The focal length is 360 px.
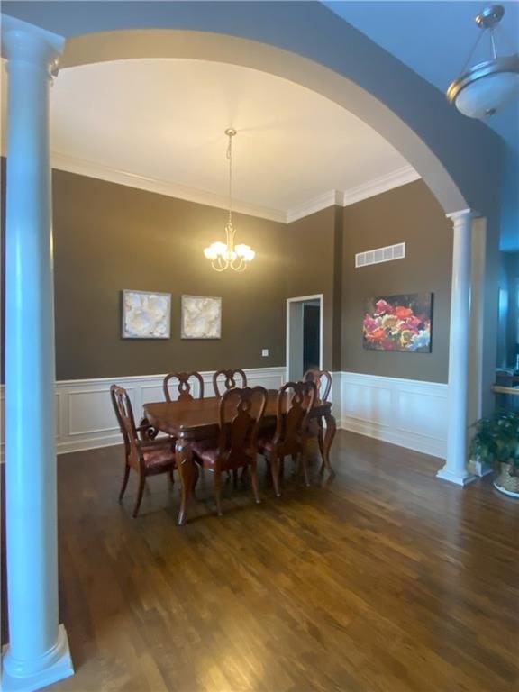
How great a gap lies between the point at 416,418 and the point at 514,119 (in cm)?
327

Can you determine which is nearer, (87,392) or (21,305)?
(21,305)

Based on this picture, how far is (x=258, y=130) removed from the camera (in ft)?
12.0

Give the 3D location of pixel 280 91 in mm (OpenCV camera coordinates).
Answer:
(181, -2177, 3053)

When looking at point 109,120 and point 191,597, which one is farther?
point 109,120

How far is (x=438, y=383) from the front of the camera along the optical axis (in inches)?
170

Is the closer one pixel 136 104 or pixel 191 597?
pixel 191 597

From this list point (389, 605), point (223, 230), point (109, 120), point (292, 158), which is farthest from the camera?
point (223, 230)

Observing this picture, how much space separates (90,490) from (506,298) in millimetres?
8248

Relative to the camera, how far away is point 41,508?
1470 mm

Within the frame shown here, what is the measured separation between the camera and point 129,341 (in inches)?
190

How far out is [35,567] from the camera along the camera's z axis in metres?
1.46

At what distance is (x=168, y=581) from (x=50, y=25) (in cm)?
276

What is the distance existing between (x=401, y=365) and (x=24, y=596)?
4397 mm

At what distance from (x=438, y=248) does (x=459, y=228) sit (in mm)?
814

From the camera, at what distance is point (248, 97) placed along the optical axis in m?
3.15

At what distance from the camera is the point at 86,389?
451 cm

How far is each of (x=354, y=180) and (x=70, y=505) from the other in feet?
16.4

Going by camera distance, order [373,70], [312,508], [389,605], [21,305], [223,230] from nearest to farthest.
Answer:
1. [21,305]
2. [389,605]
3. [373,70]
4. [312,508]
5. [223,230]

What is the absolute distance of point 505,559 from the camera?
230 centimetres

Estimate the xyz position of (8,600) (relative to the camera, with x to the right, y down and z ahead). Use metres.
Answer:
(-1.03, 1.05, 1.47)

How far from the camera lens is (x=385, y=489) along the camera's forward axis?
131 inches

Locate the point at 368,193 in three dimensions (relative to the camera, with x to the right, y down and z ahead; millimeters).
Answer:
(1542, -2169, 5070)
